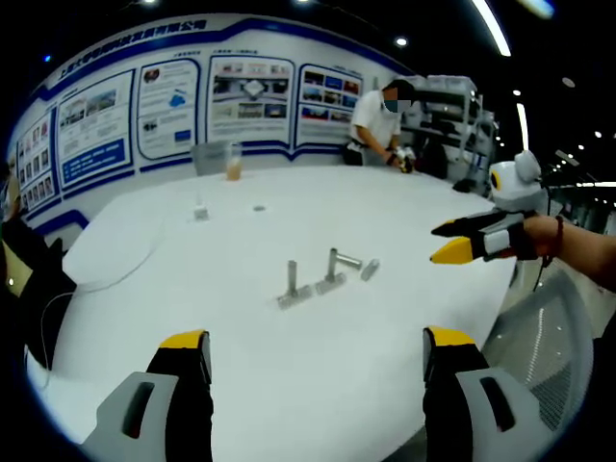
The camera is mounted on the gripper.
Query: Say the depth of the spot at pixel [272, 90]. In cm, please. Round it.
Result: Its depth is about 180 cm.
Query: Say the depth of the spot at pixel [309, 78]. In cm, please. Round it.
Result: 189 cm or so.
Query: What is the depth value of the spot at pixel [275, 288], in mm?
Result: Its depth is about 307 mm.
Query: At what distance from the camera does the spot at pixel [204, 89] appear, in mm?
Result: 1432 mm or so.
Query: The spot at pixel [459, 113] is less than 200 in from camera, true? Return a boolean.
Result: true
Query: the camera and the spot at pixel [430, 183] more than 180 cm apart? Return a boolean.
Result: false
